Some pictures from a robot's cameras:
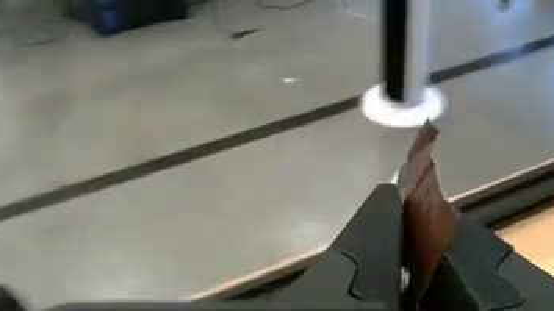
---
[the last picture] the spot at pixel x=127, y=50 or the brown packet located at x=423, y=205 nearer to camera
The brown packet located at x=423, y=205.
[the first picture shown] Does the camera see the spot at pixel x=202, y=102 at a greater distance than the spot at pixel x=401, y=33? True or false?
True.
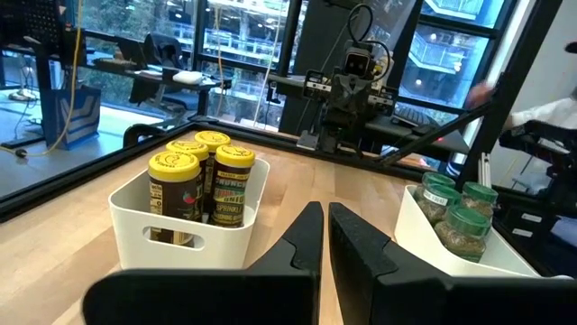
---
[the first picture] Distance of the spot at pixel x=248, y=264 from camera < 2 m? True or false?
True.
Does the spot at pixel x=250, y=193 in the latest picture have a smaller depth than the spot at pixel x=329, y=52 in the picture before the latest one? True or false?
True.
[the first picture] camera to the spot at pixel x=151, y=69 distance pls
2.32 m.
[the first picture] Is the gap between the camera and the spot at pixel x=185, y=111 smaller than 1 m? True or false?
False.
